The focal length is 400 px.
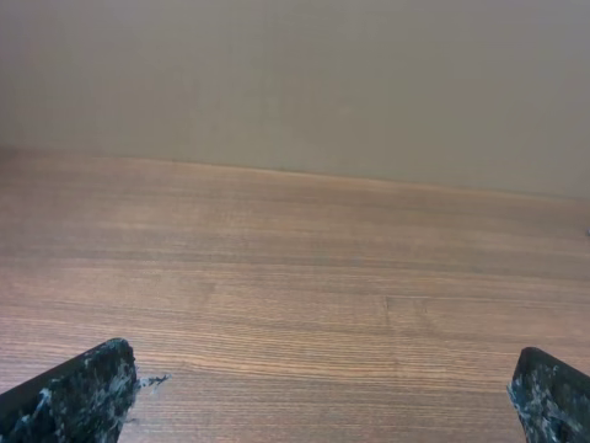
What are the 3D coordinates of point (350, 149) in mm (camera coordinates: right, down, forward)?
(86, -109, 603)

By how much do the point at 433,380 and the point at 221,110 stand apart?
0.457 metres

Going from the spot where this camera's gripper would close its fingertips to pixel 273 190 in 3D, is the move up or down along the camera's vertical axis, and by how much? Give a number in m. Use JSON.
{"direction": "up", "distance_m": 0.078}

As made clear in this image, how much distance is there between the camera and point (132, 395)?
100mm

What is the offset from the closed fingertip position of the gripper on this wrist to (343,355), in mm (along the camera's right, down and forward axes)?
(31, 72, 221)

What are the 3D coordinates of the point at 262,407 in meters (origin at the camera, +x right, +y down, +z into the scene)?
(-0.022, 0.127, 0.273)

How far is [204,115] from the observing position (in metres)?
0.593

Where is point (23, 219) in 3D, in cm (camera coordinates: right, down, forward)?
(-29.8, -0.2, 46.5)

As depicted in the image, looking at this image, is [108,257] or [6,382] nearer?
[6,382]

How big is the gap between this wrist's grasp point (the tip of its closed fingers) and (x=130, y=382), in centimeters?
4.7

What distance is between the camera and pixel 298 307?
0.360m

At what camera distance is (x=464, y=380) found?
297mm

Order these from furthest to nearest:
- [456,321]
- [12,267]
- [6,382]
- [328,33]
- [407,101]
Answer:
1. [407,101]
2. [328,33]
3. [12,267]
4. [456,321]
5. [6,382]

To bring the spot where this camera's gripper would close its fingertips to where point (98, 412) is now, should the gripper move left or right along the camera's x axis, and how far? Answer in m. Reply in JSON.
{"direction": "left", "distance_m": 0.048}

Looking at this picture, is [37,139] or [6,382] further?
[37,139]

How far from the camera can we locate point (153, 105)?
0.592 m

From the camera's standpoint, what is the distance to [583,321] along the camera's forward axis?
359 mm

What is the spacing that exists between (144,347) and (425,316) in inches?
9.37

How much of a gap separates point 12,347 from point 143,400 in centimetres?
11.5

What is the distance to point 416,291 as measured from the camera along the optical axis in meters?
0.389

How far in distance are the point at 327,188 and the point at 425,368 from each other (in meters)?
0.324

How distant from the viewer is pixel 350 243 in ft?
1.502

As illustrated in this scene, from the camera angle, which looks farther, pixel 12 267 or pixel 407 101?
pixel 407 101

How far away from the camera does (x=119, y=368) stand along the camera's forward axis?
0.092 meters

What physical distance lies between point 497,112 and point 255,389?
1.661 feet

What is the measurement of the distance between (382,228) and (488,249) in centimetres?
13.0

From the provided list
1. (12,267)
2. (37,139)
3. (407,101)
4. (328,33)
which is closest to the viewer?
(12,267)
